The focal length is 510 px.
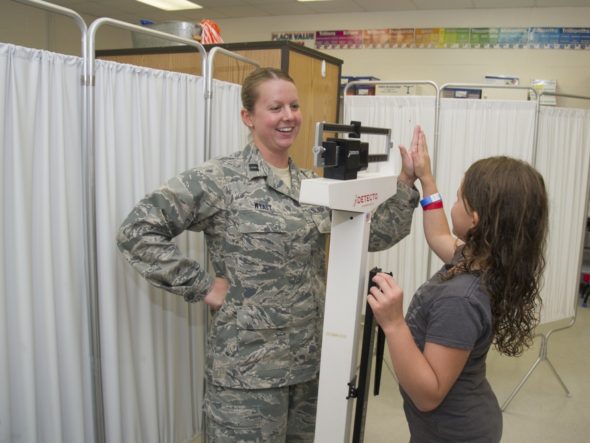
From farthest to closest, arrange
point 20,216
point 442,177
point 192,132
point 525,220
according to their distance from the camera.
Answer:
point 442,177 > point 192,132 > point 20,216 > point 525,220

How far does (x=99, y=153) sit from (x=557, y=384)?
10.4ft

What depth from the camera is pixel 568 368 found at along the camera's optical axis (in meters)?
3.58

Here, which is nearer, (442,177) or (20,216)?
(20,216)

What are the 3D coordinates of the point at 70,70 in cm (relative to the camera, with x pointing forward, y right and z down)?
(151, -67, -45)

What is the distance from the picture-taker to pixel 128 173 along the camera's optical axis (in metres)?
1.74

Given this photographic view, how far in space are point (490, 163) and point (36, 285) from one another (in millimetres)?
1279

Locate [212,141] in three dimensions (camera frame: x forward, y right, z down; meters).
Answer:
(2.11, -0.34, -0.33)

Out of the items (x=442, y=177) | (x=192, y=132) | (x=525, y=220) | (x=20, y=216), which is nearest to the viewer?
(x=525, y=220)

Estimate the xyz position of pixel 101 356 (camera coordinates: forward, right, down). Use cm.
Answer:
(166, -63, 44)

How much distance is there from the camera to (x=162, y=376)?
76.4 inches

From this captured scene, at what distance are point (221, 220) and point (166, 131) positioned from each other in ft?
1.74

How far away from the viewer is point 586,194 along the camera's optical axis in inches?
121

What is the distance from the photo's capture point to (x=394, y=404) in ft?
9.80

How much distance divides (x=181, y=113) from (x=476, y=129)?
5.94 ft

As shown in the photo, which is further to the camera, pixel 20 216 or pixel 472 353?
pixel 20 216

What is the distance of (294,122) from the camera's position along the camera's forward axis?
1.61 metres

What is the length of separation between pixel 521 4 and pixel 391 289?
566cm

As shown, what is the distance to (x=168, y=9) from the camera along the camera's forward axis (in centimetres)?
713

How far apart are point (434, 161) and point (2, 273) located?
229cm

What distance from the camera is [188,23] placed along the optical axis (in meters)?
2.58

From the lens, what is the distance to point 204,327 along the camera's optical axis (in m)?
2.10

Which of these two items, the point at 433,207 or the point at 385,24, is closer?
the point at 433,207
